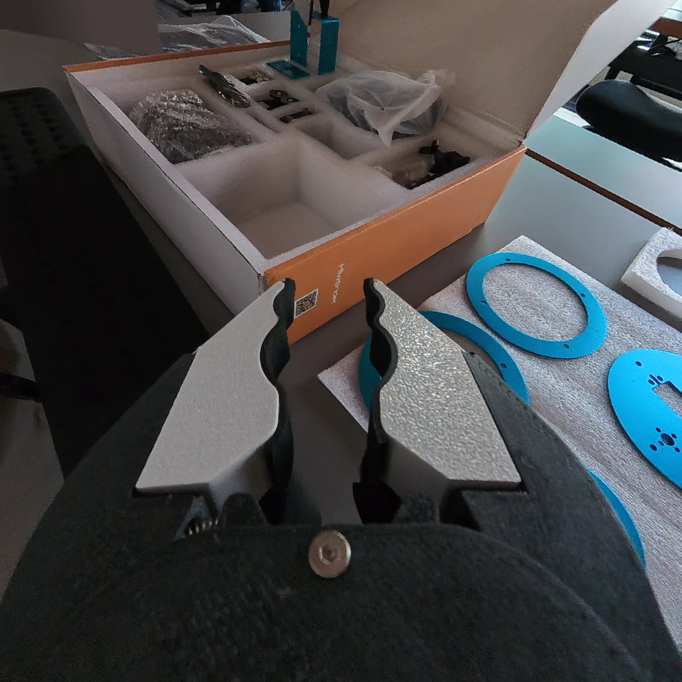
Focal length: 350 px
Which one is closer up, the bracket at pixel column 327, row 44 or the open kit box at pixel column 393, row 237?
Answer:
the open kit box
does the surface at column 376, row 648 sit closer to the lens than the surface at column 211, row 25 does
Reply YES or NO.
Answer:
YES
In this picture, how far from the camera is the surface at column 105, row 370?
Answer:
approximately 0.215 meters
